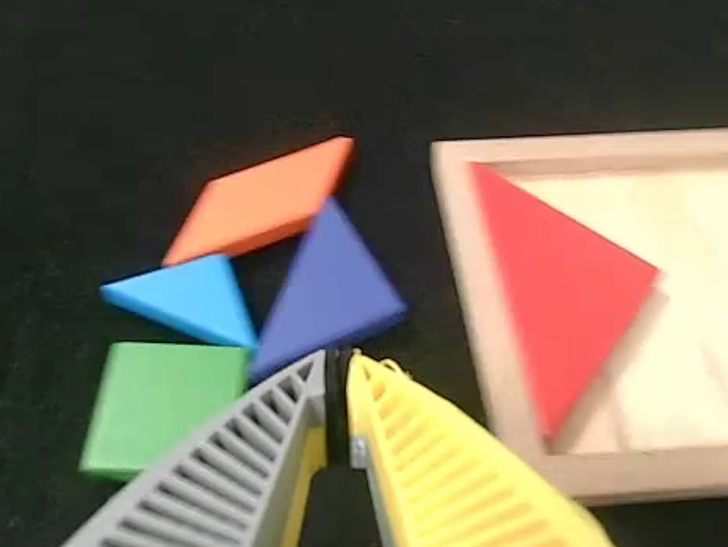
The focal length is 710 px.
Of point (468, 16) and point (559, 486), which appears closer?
point (559, 486)

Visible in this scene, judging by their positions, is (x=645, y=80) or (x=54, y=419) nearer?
(x=54, y=419)

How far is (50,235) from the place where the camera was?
0.687 ft

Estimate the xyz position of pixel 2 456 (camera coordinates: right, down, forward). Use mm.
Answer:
(-87, 44, 174)

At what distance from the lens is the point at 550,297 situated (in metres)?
0.197

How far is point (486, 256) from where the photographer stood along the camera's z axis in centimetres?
20.5

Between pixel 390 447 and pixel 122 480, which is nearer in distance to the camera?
pixel 390 447

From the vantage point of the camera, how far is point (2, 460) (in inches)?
6.83

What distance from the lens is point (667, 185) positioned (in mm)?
232

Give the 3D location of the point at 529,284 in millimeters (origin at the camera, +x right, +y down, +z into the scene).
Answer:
(47, 3, 199)

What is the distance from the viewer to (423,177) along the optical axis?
230mm

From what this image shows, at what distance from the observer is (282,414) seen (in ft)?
0.393

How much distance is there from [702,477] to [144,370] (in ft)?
0.455

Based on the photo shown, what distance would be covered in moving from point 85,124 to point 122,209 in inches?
1.54

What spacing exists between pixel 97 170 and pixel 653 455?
17.9 cm

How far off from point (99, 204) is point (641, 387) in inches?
6.47

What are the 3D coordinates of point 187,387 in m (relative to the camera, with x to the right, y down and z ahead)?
(-0.043, 0.028, 0.176)

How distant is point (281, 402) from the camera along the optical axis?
0.120 meters

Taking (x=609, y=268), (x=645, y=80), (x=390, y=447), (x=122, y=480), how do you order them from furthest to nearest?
(x=645, y=80)
(x=609, y=268)
(x=122, y=480)
(x=390, y=447)

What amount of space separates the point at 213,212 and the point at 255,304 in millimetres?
32

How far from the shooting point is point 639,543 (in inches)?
6.72

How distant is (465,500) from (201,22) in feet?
0.734

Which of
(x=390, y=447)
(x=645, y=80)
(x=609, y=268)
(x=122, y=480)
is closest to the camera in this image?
(x=390, y=447)
